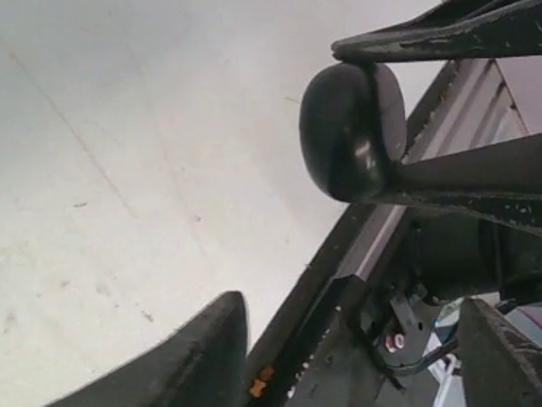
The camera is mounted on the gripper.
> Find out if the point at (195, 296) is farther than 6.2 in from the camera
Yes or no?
Yes
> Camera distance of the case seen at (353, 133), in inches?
6.7 in
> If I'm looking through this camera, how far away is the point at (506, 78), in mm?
674 mm
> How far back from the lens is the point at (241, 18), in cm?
39.3 cm
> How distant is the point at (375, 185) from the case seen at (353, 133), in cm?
1.9 cm
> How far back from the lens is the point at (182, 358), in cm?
10.6 cm
